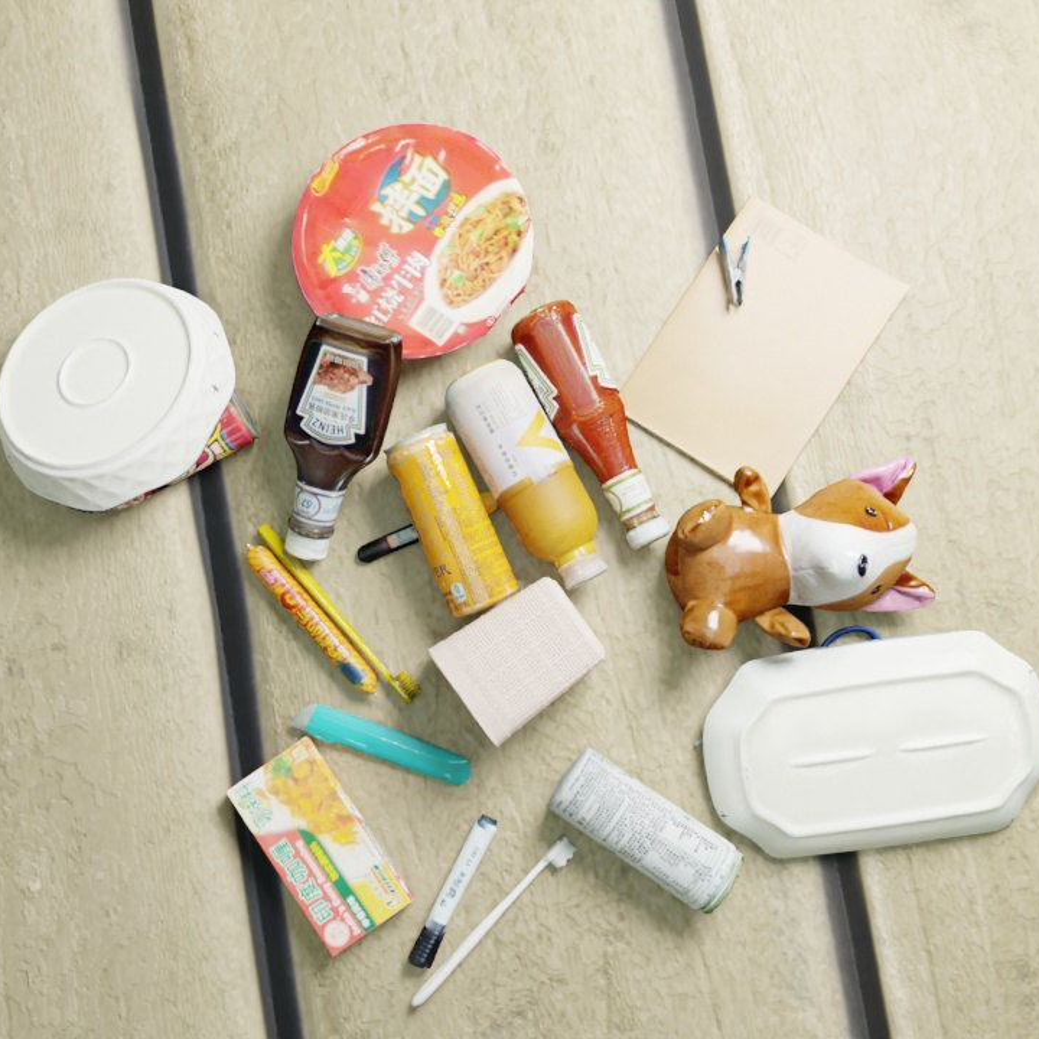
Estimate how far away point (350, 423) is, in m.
1.024
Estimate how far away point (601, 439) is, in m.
1.025
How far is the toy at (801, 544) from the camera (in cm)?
100.5
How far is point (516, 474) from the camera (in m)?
1.016
